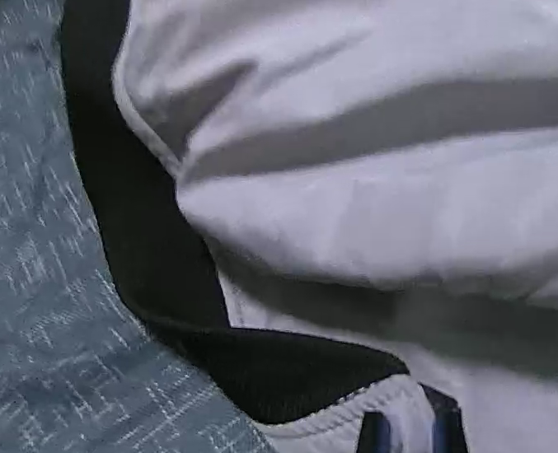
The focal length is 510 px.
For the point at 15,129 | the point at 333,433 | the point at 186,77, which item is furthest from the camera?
the point at 15,129

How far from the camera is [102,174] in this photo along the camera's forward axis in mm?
199

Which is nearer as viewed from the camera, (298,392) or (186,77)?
(298,392)

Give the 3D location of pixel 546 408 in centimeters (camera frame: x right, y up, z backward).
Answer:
(7.5, -5.1, -12.4)

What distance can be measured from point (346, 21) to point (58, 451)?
0.169 metres

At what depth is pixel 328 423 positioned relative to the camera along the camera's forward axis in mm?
118

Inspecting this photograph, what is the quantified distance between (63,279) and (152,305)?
1.82 inches

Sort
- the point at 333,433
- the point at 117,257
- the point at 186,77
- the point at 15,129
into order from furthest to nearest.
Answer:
the point at 15,129
the point at 117,257
the point at 186,77
the point at 333,433

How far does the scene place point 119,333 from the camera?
17.8 centimetres

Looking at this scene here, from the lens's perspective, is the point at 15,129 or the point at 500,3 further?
the point at 15,129

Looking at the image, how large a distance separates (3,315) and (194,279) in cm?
9.0

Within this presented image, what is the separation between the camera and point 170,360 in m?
0.172

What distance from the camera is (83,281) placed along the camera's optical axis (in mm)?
190

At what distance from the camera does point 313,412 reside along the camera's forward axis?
0.121 m

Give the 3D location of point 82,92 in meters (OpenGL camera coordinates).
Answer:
(-0.092, 0.062, -0.217)

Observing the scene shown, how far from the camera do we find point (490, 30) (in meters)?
0.119

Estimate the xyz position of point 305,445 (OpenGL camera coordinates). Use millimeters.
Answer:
(5, -55, -120)

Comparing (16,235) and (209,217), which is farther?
(16,235)

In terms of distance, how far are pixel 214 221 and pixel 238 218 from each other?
10 mm

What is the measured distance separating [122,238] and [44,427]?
2.94 inches

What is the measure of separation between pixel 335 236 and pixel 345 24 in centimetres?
6.1

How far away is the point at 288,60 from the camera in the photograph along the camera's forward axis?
5.44 inches

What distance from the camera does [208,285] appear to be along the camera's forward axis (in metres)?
0.172
